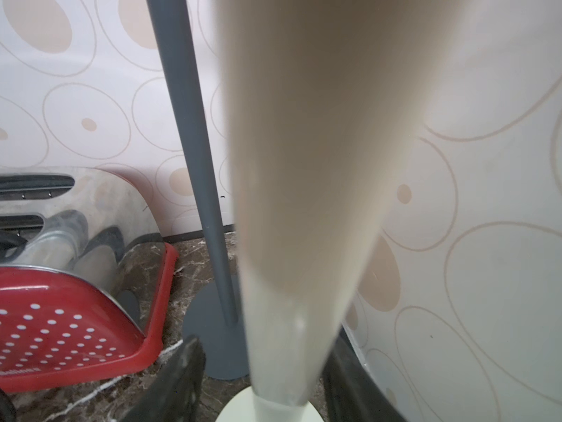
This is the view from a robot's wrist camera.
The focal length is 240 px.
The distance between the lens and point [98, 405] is 26.1 cm.
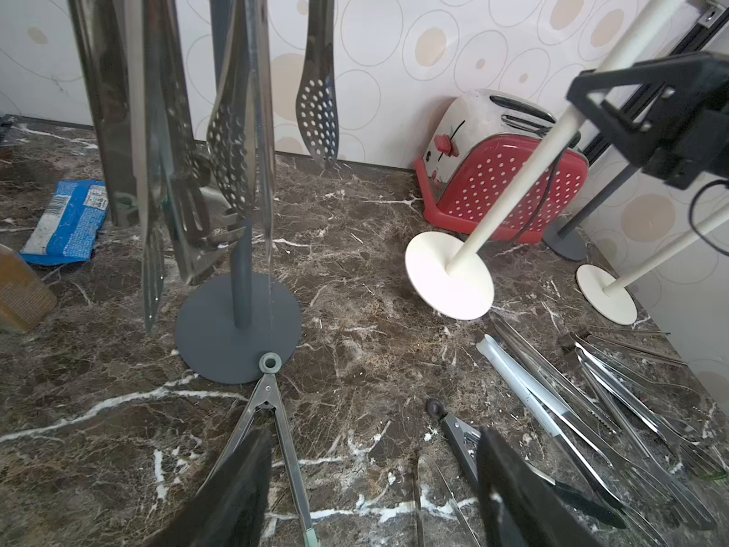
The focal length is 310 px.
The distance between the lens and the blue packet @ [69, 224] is 36.9 cm.
